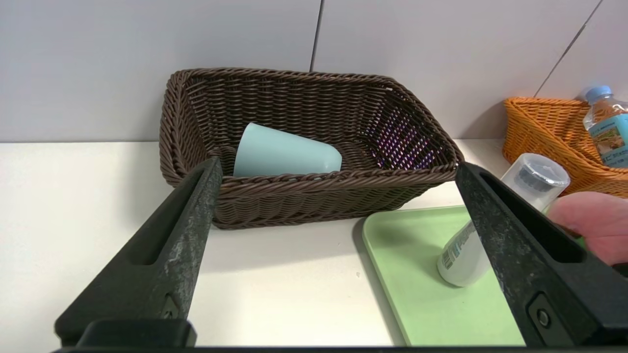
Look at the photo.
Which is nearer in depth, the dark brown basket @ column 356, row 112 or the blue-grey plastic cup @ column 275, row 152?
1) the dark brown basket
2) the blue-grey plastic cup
2) the blue-grey plastic cup
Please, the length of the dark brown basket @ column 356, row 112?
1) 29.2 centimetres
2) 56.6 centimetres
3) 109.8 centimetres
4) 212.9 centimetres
1) 29.2 centimetres
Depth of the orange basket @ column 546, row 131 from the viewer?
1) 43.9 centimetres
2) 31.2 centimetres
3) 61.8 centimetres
1) 43.9 centimetres
